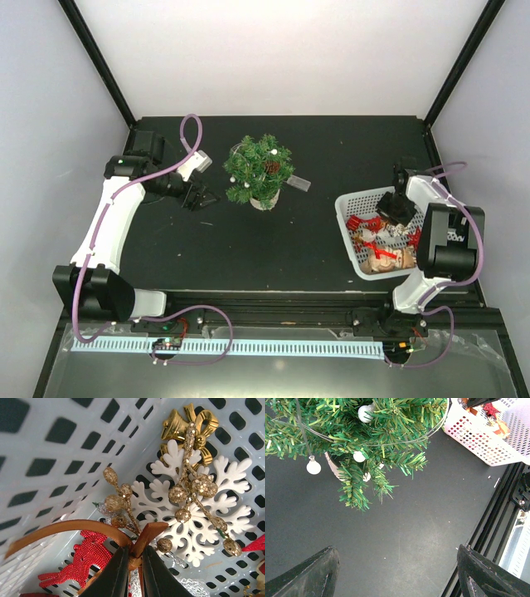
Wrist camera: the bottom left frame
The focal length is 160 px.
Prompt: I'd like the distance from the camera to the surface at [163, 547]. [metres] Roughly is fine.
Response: 0.09 metres or so.

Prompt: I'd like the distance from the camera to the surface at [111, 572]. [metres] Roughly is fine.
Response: 0.06 metres or so.

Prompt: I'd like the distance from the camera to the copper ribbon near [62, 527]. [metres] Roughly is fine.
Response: 0.07 metres or so.

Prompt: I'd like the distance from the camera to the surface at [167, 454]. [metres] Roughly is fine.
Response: 0.09 metres or so.

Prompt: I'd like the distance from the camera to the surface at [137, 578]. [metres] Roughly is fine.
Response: 0.11 metres or so.

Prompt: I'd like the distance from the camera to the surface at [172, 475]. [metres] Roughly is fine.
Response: 0.09 metres or so.

